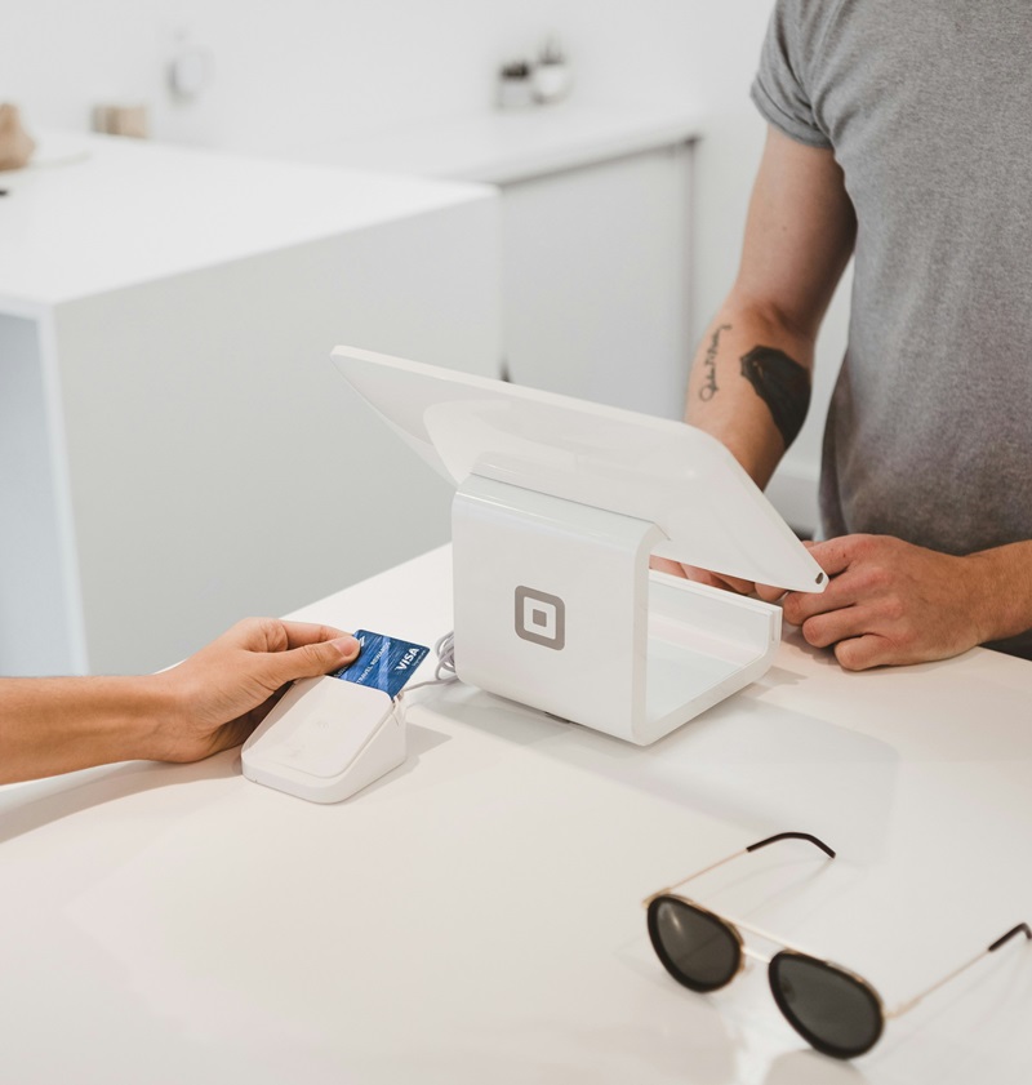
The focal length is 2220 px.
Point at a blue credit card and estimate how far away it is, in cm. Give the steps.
Position in the image: (383, 662)
Edge pixels: (333, 672), (426, 656)
Span in pixels = sqrt((426 - 333)^2 + (672 - 656)^2) = 94 px
Actual span: about 5.4 cm
Depth = focal length * actual span / span in pixels = 2220 * 5.4 / 94 = 127.5 cm
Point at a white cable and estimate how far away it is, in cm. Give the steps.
Position in the image: (443, 665)
Edge pixels: (399, 699), (454, 634)
Span in pixels = sqrt((454 - 399)^2 + (699 - 634)^2) = 85 px
Actual span: about 5.2 cm
Depth = focal length * actual span / span in pixels = 2220 * 5.2 / 85 = 135.8 cm
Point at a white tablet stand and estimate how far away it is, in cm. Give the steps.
Position in the image: (590, 548)
Edge pixels: (338, 347), (752, 680)
Span in pixels = sqrt((752 - 338)^2 + (680 - 347)^2) = 531 px
Actual span: about 29.7 cm
Depth = focal length * actual span / span in pixels = 2220 * 29.7 / 531 = 124.2 cm
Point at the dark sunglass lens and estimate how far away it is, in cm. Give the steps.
Position in the image: (826, 1005)
Edge pixels: (772, 961), (873, 1044)
Span in pixels = sqrt((873 - 772)^2 + (1044 - 961)^2) = 131 px
Actual span: about 6.0 cm
Depth = focal length * actual span / span in pixels = 2220 * 6.0 / 131 = 101.7 cm
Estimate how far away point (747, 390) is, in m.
1.65
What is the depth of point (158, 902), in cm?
113.4
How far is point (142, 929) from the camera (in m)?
1.11
